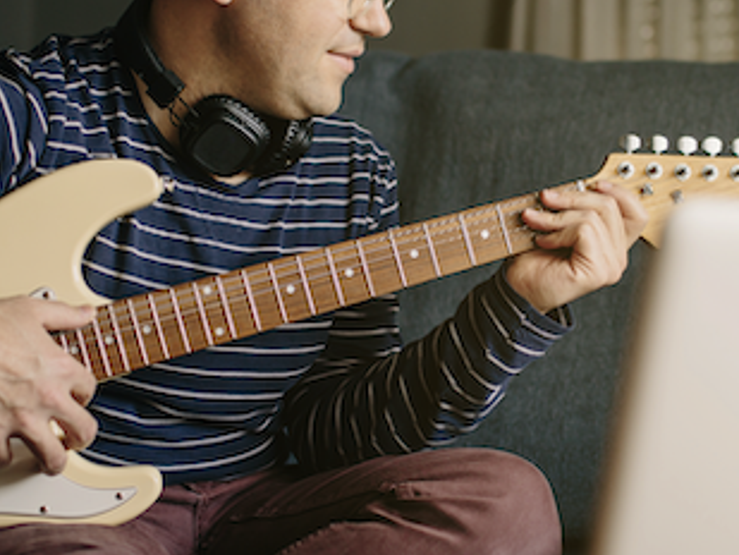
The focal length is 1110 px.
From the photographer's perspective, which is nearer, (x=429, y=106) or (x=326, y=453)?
(x=326, y=453)

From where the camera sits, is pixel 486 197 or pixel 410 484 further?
pixel 486 197

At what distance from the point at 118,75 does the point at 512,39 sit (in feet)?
5.10

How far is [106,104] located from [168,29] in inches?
4.8

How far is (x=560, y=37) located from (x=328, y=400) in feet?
5.12

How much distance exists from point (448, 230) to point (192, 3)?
41 centimetres

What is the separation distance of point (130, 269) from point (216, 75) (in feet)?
0.81

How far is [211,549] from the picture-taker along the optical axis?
117 centimetres

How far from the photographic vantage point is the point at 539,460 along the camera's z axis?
1.38 meters

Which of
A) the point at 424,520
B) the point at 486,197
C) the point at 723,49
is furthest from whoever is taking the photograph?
the point at 723,49

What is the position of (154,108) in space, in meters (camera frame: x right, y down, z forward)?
(-0.23, -0.18, 1.23)

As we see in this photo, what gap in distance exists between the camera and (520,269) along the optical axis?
1088 mm

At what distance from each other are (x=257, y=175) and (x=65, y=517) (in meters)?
0.42

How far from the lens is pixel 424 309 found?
1.46 metres

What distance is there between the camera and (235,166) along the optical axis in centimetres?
119

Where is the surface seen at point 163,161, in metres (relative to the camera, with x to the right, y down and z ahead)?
(-0.21, -0.12, 1.20)

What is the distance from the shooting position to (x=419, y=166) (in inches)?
60.7

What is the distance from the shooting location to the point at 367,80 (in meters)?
1.61

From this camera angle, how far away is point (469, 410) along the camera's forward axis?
1.15m

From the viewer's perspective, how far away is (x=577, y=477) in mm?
1367

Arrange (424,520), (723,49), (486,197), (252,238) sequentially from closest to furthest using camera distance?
1. (424,520)
2. (252,238)
3. (486,197)
4. (723,49)

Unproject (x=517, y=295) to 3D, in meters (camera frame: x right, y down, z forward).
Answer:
(0.15, 0.02, 1.09)

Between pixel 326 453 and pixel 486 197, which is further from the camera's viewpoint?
pixel 486 197
